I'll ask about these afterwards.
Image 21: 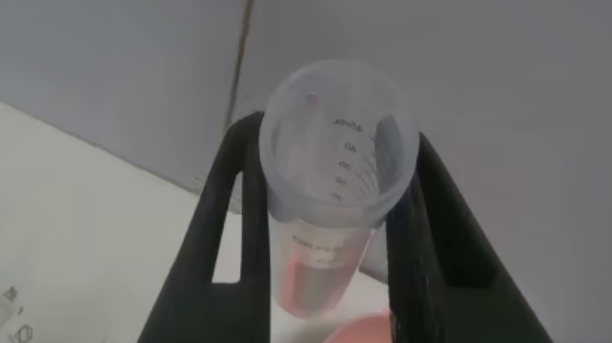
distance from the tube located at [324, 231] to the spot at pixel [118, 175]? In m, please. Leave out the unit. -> 0.449
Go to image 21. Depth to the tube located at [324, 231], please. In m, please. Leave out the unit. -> 0.105
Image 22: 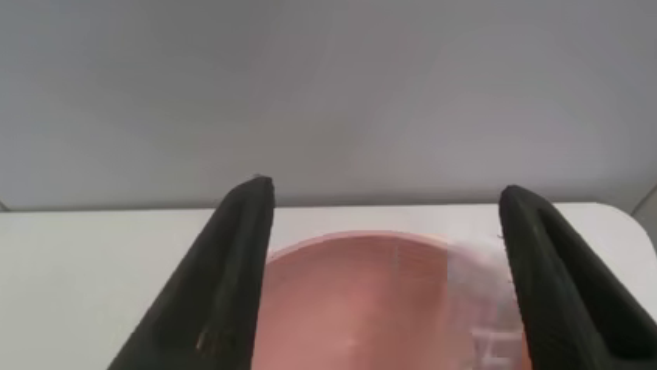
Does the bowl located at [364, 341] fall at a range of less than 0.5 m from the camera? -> yep
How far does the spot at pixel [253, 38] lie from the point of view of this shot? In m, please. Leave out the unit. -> 0.210
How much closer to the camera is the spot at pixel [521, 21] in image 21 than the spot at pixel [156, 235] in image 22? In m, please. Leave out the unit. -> 0.040
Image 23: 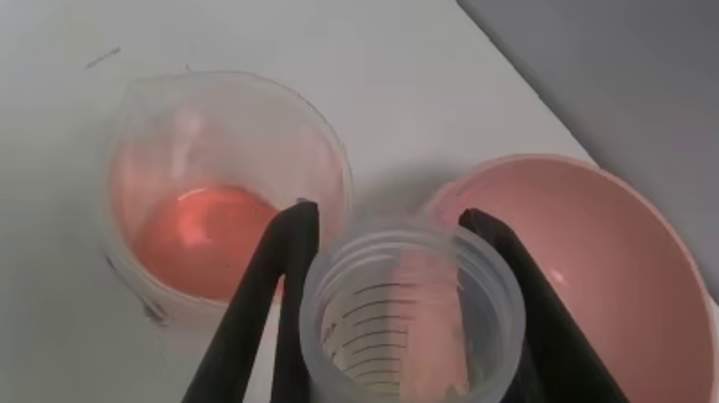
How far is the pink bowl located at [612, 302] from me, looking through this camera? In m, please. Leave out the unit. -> 0.286
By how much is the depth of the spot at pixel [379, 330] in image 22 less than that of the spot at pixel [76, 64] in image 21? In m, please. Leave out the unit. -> 0.188
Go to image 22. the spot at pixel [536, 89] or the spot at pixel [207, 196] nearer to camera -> spot at pixel [536, 89]
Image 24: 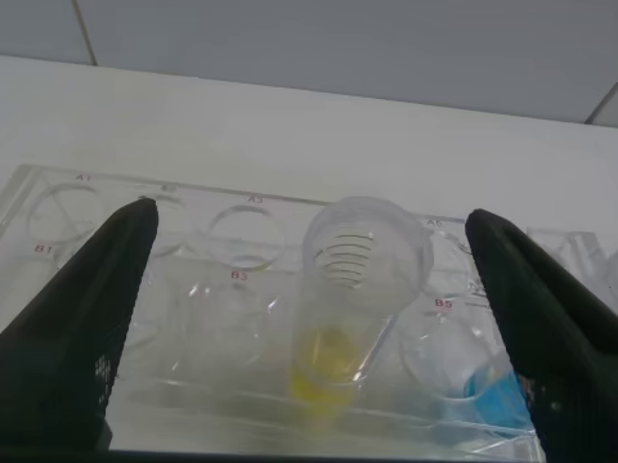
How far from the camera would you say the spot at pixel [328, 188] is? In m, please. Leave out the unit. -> 0.277
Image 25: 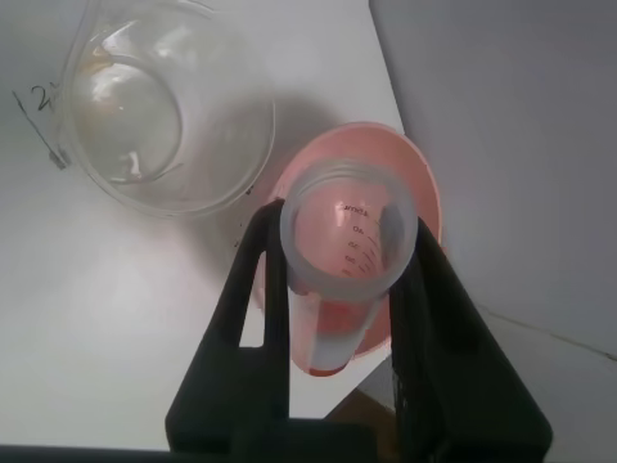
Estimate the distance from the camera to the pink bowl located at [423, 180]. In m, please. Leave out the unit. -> 0.292
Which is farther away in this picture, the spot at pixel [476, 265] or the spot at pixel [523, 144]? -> spot at pixel [476, 265]
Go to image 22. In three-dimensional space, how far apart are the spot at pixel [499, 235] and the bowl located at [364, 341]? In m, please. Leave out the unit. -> 0.112
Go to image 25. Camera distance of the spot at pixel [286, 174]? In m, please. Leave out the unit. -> 0.224
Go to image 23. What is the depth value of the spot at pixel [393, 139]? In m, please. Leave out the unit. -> 0.326
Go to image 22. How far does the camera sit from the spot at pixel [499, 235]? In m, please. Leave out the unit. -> 0.293
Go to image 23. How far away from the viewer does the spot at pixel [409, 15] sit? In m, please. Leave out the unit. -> 0.355
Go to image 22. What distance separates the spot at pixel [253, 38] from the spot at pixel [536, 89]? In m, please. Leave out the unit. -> 0.131
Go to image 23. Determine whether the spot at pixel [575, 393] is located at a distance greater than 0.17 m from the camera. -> nope
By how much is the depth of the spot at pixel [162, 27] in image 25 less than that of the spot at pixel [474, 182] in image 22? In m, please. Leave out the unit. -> 0.053
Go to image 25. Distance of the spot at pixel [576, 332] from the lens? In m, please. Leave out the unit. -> 0.356
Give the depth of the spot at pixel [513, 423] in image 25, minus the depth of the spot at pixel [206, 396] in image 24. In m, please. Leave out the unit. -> -0.119
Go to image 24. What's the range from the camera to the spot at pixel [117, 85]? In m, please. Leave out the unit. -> 0.316
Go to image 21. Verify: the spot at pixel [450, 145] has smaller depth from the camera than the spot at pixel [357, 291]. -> yep
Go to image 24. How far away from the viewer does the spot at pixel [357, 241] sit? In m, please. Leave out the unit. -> 0.123
